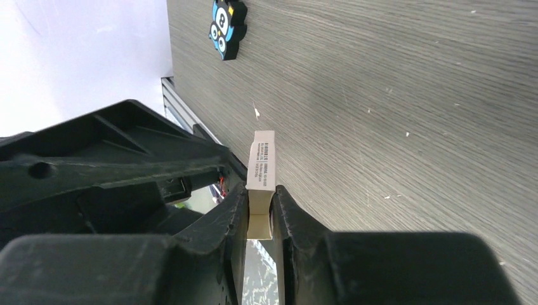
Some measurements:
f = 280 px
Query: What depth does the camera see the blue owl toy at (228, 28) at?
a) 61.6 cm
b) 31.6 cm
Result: b) 31.6 cm
